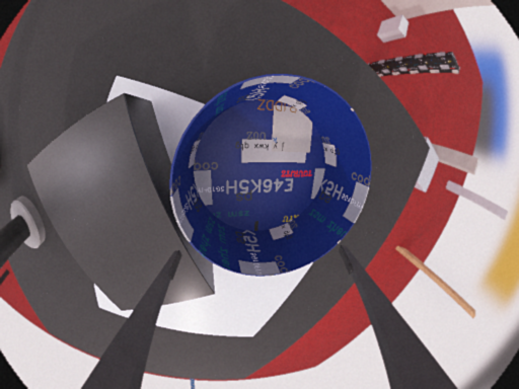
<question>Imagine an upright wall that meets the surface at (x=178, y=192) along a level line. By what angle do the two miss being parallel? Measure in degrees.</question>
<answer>7°</answer>
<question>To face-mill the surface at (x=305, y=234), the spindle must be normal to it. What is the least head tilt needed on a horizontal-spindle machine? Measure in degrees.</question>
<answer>9°</answer>
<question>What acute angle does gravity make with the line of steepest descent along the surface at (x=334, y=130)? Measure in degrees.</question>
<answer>9°</answer>
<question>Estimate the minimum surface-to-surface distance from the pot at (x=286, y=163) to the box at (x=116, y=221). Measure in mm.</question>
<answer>8 millimeters</answer>
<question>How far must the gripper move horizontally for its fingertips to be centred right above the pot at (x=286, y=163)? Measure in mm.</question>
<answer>38 millimeters</answer>
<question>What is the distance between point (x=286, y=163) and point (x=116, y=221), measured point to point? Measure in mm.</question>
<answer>183 millimeters</answer>
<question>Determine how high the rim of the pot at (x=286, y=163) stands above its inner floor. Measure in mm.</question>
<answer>69 millimeters</answer>
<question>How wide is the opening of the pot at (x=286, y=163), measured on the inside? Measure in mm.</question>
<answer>176 millimeters</answer>
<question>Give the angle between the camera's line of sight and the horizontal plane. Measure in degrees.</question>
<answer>64°</answer>
